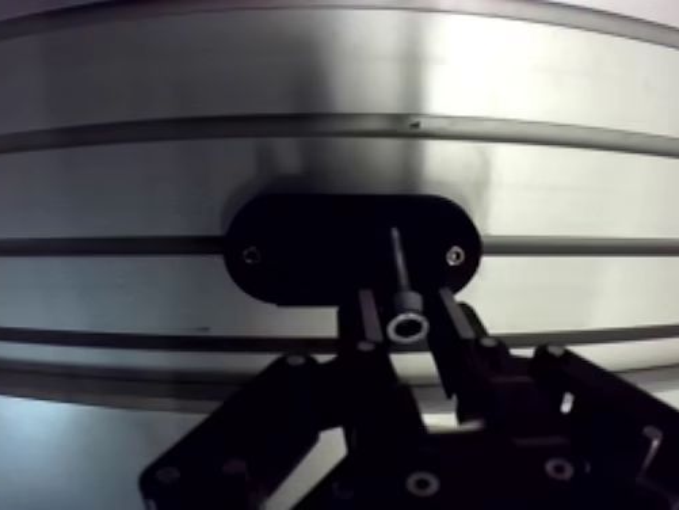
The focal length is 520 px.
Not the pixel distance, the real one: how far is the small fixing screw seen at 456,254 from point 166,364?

About 0.145 meters

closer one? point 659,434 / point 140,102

Point 659,434

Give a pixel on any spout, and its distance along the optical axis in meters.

Spout not visible

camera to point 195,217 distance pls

About 0.207 meters

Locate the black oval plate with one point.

311,258

